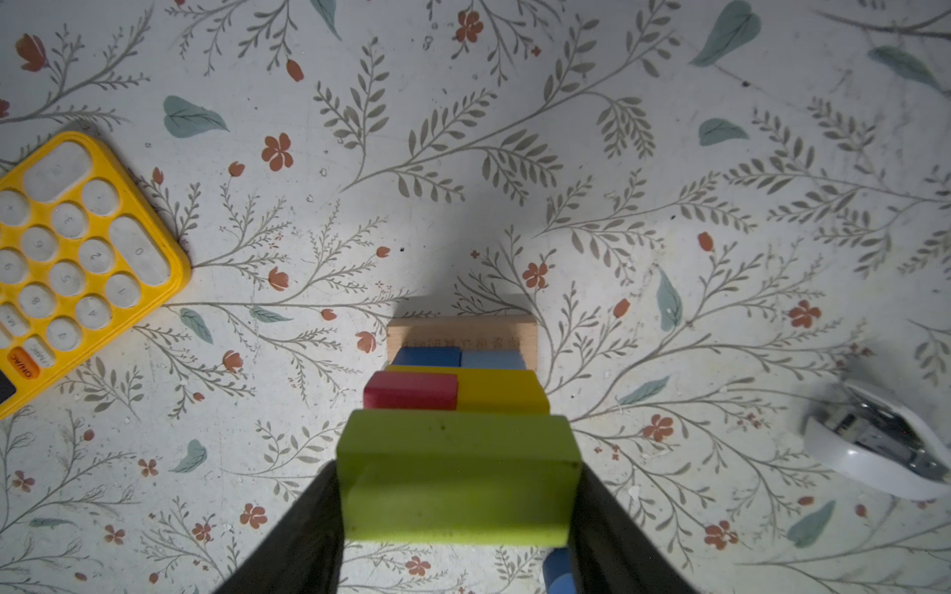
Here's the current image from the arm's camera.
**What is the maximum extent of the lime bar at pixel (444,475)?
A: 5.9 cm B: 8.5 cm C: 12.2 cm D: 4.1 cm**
A

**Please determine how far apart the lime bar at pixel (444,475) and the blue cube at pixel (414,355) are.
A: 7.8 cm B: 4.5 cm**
A

